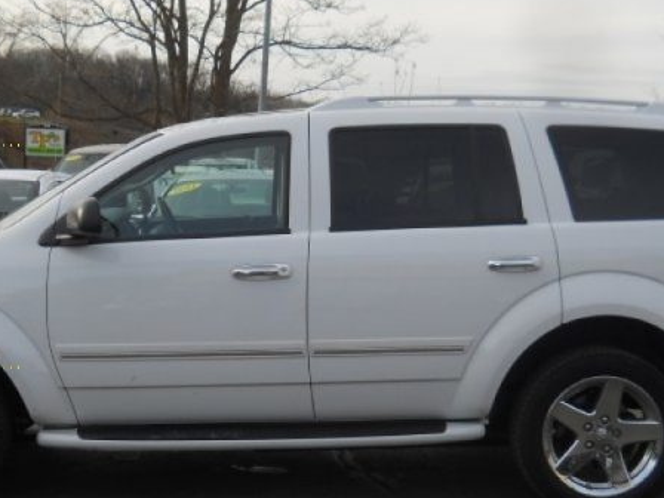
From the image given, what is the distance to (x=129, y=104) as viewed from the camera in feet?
86.1

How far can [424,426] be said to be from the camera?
227 inches

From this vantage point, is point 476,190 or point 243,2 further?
point 243,2

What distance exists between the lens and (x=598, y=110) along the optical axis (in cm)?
607

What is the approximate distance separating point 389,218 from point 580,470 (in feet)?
4.76

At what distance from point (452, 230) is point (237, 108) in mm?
21025

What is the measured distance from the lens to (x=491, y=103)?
611 centimetres

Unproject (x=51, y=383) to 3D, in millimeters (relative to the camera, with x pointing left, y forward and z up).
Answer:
(1258, 5656, -600)

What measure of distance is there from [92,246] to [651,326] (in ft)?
8.37

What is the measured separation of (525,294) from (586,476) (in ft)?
3.02

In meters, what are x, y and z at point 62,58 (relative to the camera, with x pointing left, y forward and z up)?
(5.08, 24.04, 3.59)

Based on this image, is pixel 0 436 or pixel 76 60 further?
pixel 76 60

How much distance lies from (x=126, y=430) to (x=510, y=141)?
2.20 meters

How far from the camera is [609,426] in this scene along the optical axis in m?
5.76

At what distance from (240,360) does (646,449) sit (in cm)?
189

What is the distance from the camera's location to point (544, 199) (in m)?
5.84

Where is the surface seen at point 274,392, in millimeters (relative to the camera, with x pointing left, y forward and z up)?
(256, 5680, -641)

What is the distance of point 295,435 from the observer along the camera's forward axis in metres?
5.72

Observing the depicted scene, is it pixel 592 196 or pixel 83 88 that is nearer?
pixel 592 196

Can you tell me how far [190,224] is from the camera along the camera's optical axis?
576 centimetres

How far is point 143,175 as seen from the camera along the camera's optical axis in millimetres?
5862
